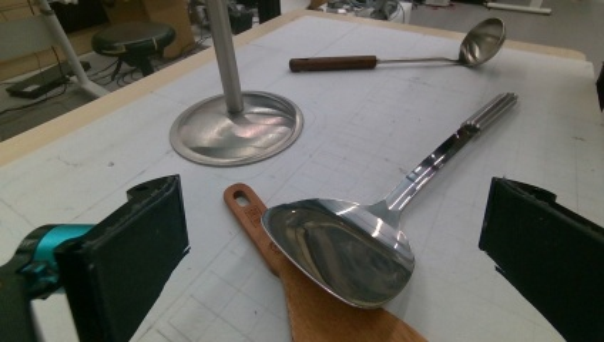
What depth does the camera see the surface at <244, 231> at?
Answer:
24.0 cm, roughly.
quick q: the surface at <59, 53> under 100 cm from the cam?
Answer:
No
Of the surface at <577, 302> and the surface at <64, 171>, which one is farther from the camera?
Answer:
The surface at <64, 171> sits farther back.
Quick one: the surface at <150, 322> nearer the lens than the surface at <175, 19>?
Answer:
Yes
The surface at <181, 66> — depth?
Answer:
Somewhere near 50.2 cm.
